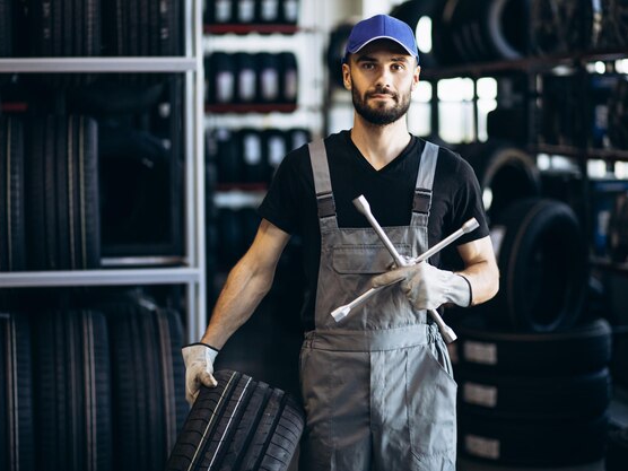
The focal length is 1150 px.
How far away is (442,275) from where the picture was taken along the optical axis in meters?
2.75

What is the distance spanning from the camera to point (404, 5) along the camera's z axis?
900 centimetres

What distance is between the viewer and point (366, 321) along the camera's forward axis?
111 inches

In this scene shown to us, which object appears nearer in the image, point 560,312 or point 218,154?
point 560,312

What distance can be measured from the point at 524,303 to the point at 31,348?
2.29m

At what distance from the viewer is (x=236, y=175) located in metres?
9.83

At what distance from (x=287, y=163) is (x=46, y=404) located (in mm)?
1485

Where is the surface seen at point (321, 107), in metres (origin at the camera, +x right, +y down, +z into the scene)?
(0.07, -1.21, 10.94)

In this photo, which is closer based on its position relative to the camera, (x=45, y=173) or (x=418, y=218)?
(x=418, y=218)

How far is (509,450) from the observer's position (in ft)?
16.7

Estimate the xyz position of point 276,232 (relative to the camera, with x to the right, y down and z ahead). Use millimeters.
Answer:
(-97, -9, 2953)

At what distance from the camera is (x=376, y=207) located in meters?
2.85

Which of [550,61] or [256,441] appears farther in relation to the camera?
[550,61]

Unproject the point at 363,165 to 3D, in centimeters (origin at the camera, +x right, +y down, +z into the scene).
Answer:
(12, -17, 286)

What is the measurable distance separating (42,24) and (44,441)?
4.67 ft

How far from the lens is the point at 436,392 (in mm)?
2831

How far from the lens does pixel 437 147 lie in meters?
2.91

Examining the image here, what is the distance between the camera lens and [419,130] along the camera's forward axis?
447 inches

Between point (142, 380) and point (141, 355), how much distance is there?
0.09m

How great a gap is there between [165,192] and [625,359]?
2867 mm

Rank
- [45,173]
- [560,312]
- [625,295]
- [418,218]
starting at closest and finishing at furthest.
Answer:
[418,218] < [45,173] < [560,312] < [625,295]

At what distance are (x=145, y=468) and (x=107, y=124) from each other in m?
1.92

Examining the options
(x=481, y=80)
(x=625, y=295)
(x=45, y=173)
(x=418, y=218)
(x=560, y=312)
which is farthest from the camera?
(x=481, y=80)
